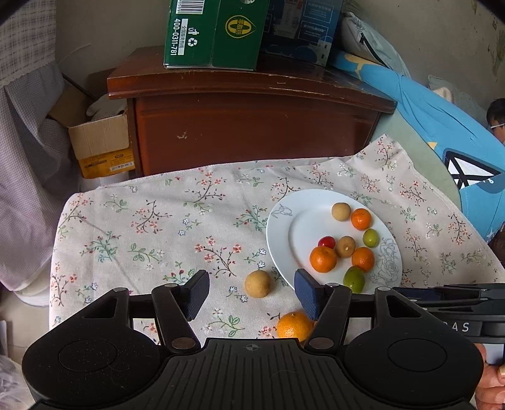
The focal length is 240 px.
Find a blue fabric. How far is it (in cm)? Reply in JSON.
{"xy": [437, 120], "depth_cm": 29.4}
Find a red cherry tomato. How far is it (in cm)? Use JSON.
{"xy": [328, 241], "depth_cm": 28.6}
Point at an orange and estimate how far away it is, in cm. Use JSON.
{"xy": [323, 258], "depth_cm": 25.7}
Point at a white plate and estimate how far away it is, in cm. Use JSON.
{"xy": [300, 218], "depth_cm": 32.5}
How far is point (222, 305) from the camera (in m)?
0.23
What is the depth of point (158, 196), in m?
0.31
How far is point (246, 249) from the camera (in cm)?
28.2
